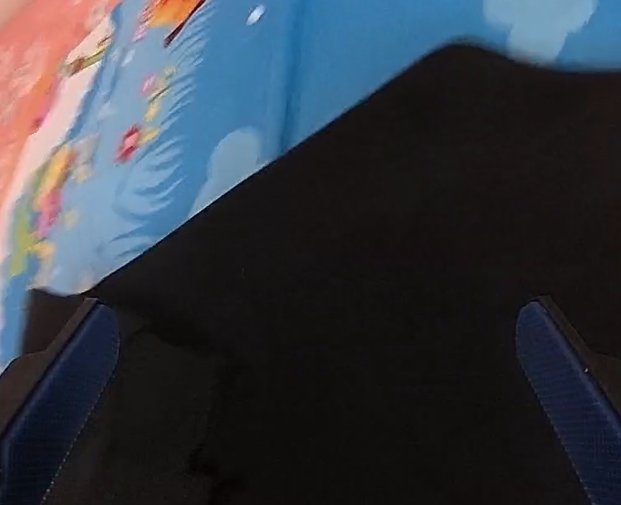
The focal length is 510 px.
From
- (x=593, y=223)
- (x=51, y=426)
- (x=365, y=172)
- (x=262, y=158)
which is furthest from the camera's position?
(x=262, y=158)

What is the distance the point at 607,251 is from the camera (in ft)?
0.441

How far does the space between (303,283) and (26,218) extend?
0.501 meters

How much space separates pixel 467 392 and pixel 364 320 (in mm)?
51

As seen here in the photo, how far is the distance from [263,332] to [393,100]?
0.116m

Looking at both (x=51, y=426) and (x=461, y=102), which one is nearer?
(x=51, y=426)

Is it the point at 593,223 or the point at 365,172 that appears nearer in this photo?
the point at 593,223

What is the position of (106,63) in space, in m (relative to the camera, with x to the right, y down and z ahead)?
(-0.250, -0.221, 0.555)

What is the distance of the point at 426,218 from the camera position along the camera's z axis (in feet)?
0.589

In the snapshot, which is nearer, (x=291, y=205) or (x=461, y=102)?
(x=461, y=102)

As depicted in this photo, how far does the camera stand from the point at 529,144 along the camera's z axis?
0.153 meters

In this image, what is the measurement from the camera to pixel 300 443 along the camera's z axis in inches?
8.14

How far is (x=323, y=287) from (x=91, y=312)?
0.120m

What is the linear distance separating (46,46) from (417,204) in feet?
3.106

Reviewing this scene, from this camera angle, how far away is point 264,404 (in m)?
0.224

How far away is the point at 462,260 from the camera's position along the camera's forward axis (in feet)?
0.554

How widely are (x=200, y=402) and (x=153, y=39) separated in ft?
1.164

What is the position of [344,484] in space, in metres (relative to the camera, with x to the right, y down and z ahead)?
(0.013, 0.093, 0.188)

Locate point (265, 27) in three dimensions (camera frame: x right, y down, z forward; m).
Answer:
(-0.031, -0.150, 0.320)

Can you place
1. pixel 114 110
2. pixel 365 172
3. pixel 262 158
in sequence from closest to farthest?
pixel 365 172
pixel 262 158
pixel 114 110

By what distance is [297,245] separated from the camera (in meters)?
0.222

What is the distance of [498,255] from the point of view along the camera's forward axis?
0.160m

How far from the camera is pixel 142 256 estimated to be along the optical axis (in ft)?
0.950
